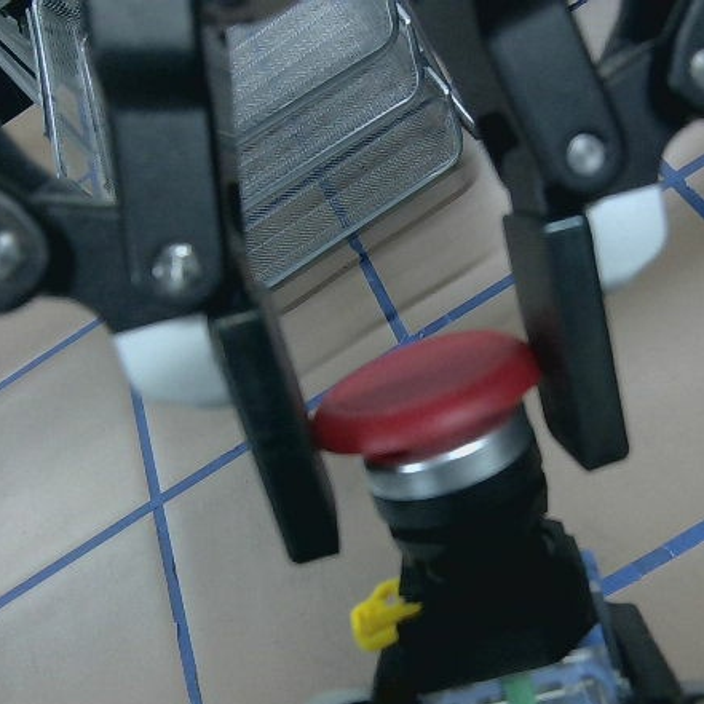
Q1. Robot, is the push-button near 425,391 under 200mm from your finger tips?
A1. Yes.

